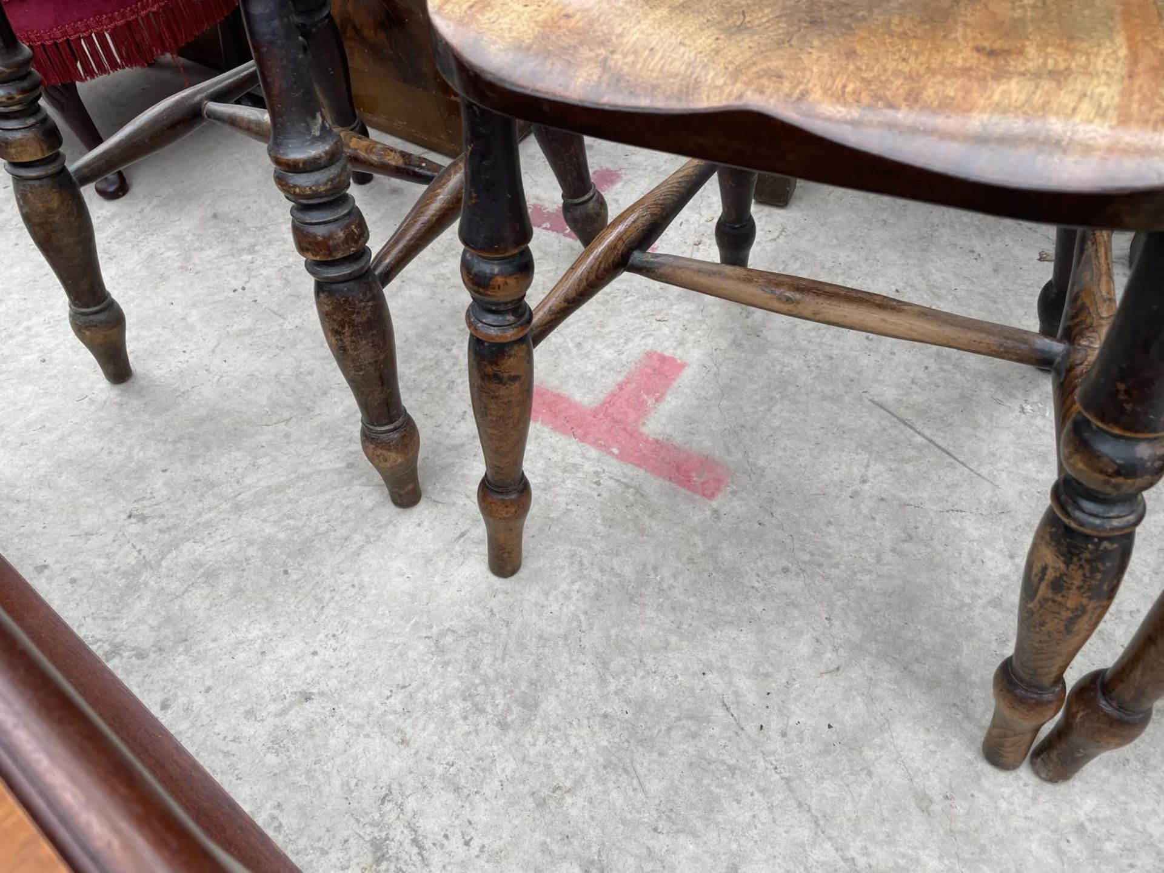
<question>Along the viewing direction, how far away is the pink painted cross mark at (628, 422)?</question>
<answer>153.7 centimeters</answer>
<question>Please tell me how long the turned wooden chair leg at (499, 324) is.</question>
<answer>35.8 centimeters</answer>
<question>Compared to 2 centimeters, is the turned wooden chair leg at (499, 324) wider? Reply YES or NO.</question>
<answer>YES</answer>
